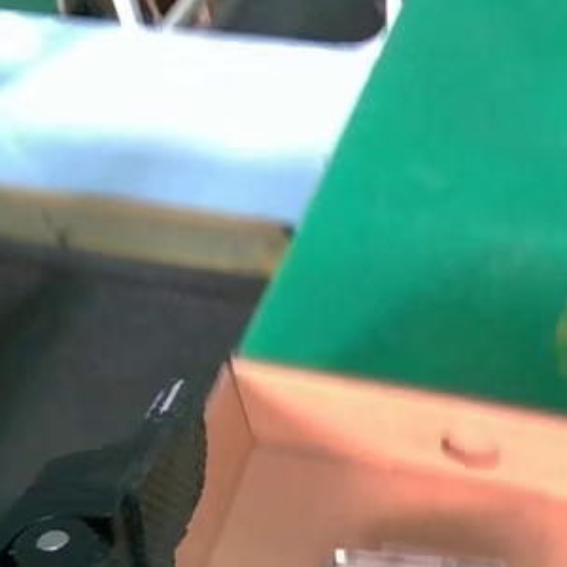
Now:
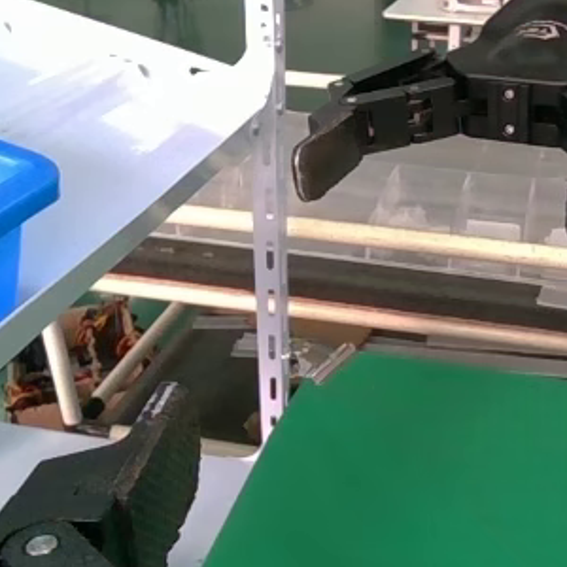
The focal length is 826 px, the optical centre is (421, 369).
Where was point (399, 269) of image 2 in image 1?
out of view
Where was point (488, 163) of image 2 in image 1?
out of view
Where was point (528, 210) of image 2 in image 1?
out of view
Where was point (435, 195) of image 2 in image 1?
out of view
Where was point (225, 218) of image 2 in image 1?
out of view
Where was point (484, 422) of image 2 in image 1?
out of view
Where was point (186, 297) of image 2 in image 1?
out of view
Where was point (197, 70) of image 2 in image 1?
out of view
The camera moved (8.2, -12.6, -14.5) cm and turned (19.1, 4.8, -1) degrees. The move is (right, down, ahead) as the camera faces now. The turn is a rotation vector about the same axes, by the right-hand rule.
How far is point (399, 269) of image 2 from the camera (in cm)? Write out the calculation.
Match in image 1: out of view, so can't triangulate
Depth by eye ≈ 109.0 cm
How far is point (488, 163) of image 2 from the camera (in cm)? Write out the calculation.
Match in image 1: out of view, so can't triangulate
Depth by eye ≈ 131.8 cm
